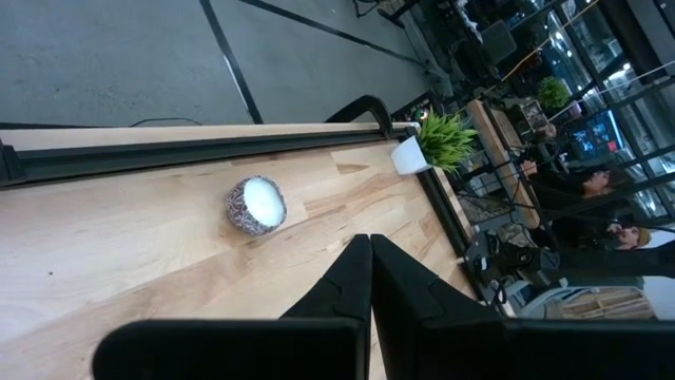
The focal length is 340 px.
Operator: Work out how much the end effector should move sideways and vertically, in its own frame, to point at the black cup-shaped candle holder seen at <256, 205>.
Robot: left by 9.7 cm, then down by 7.8 cm
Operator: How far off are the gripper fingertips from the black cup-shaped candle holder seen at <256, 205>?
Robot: about 26.4 cm
